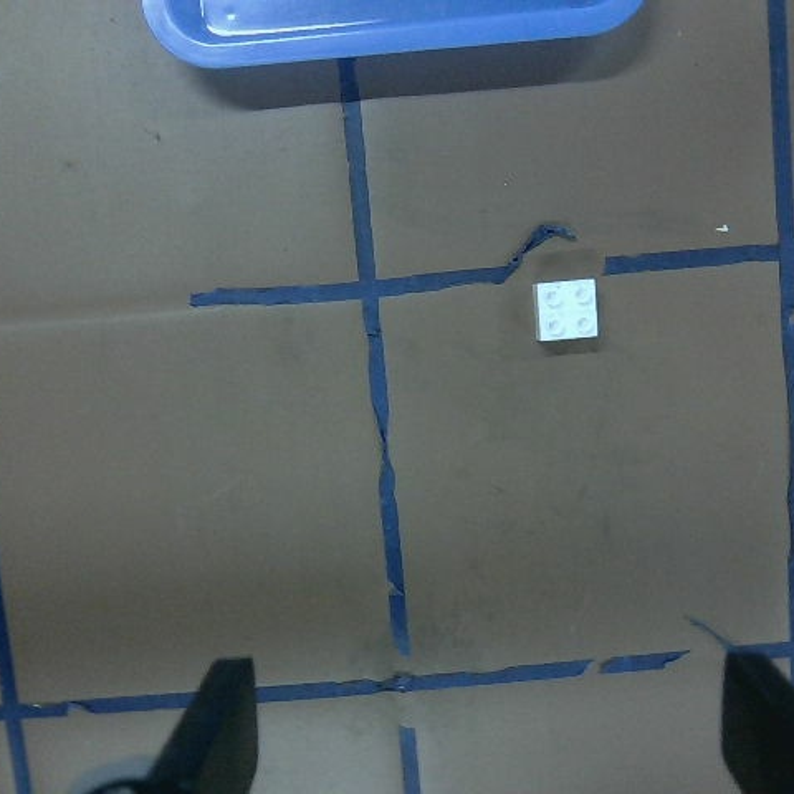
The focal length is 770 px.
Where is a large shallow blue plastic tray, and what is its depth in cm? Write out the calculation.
Pixel: (217, 33)
Edge pixels: (154, 33), (596, 33)
Apparent size = 596 − 154 = 442 px
Actual size ≈ 22.5 cm
Depth = focal length × actual size / apparent size = 770 × 22.5 / 442 = 39.2 cm
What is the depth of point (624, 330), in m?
0.438
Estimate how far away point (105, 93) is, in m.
0.425
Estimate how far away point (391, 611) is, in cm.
45.7
